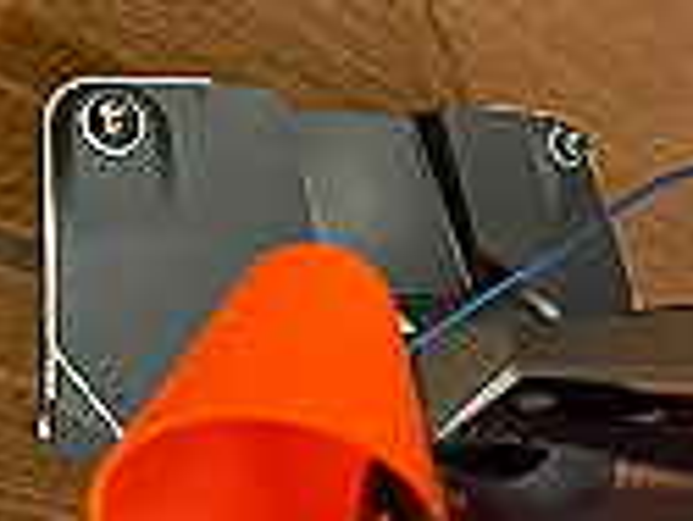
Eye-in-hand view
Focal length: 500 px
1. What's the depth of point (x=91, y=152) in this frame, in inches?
approx. 16.6 inches
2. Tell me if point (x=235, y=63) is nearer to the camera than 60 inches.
yes
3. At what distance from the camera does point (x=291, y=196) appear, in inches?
approx. 19.1 inches
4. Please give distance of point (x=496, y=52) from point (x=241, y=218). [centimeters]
approx. 74.2 centimeters
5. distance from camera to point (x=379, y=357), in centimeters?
approx. 10.4 centimeters
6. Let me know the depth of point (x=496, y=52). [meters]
approx. 0.982 meters
